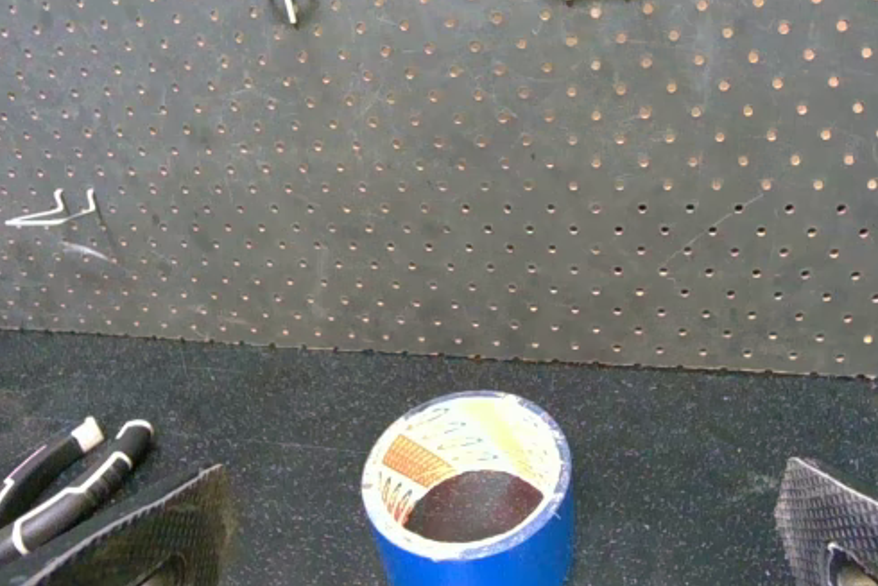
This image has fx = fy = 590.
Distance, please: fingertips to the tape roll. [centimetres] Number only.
22.0

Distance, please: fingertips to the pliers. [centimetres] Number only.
32.9

